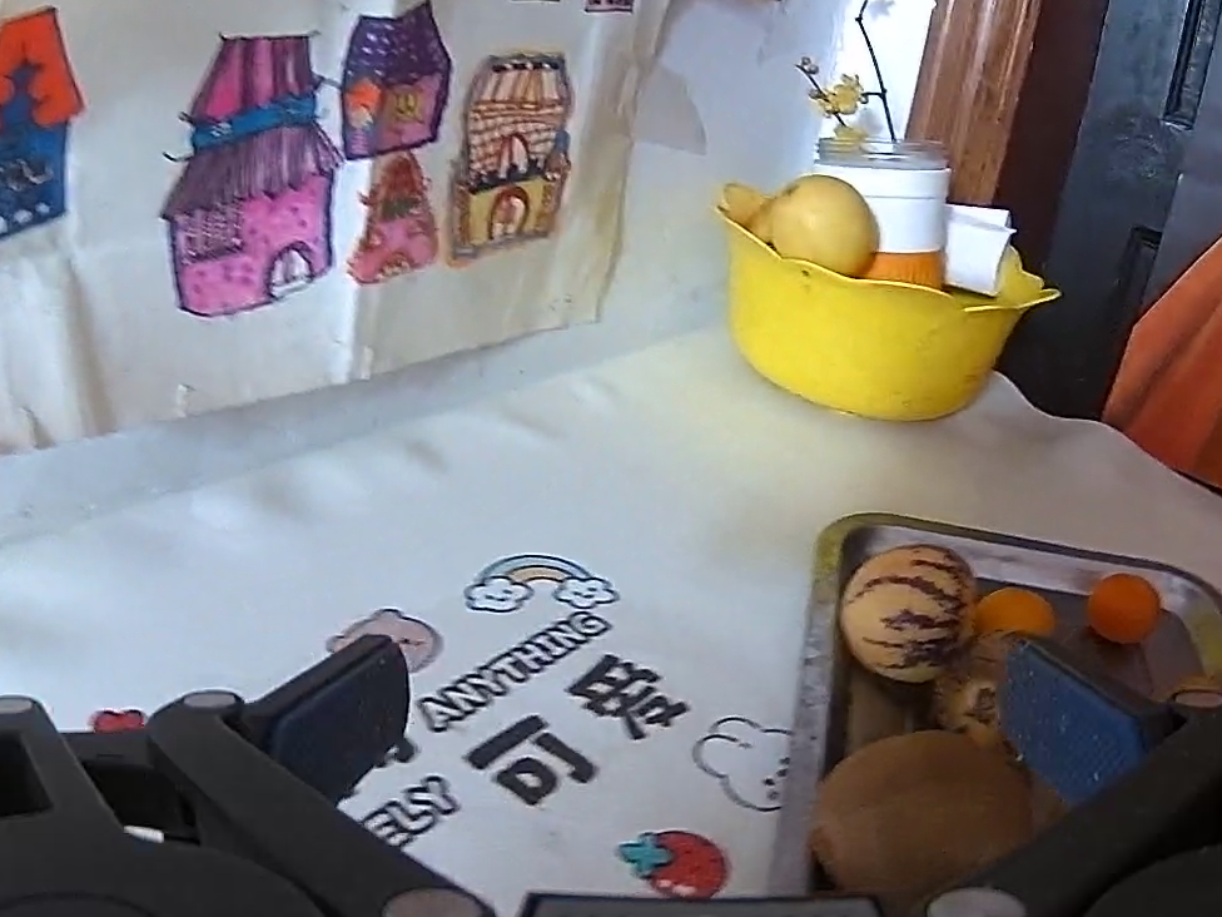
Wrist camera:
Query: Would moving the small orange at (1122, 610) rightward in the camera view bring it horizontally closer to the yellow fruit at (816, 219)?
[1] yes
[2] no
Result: [2]
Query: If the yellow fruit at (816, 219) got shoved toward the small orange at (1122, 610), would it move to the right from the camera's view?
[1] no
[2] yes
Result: [2]
